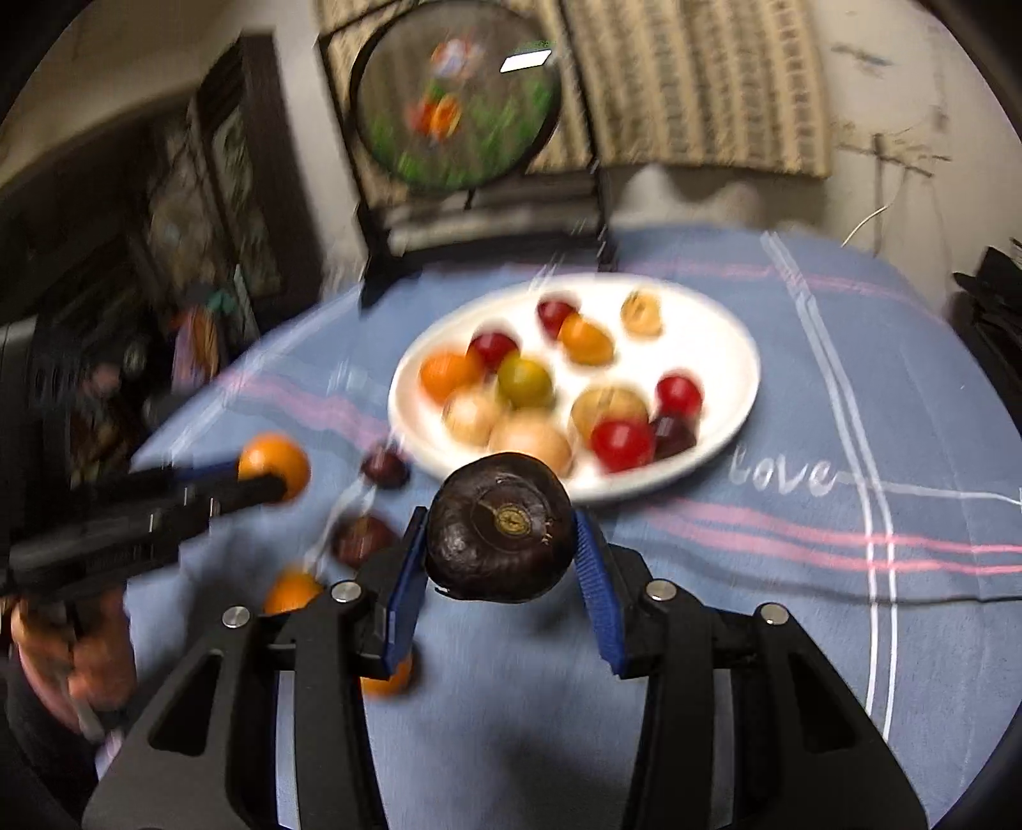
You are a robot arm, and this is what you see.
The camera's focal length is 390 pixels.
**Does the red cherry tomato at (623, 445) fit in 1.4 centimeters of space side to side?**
no

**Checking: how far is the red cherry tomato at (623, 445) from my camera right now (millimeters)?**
174 millimeters

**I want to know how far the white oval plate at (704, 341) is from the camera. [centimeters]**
26.9 centimeters

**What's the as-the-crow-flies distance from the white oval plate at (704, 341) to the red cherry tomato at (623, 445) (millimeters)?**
154 millimeters

